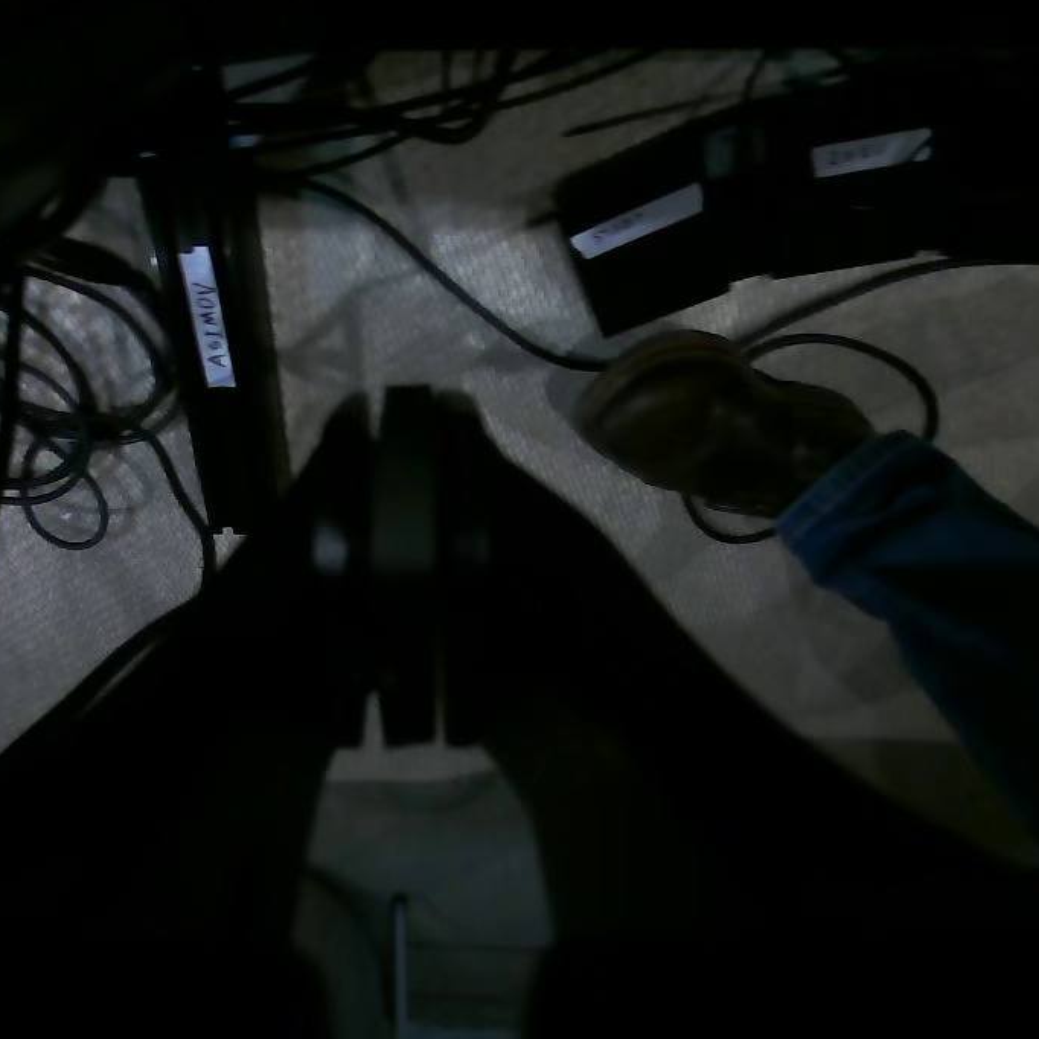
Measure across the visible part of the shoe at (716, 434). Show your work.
Physical span ≈ 9.4 cm
Opposite edges: (686, 496), (750, 364)
Span in pixels = √((750 - 686)² + (496 - 364)²) = 147 px
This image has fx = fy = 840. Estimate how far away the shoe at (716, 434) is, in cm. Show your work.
Distance from the camera = focal length · physical span / span in pixels = 840 · 9.4 / 147 = 53.7 cm
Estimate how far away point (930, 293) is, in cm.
57.2
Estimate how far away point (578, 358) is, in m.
0.585
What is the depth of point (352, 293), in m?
0.556
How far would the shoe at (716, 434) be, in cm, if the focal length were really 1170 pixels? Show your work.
Distance from the camera = focal length · physical span / span in pixels = 1170 · 9.4 / 147 = 74.8 cm
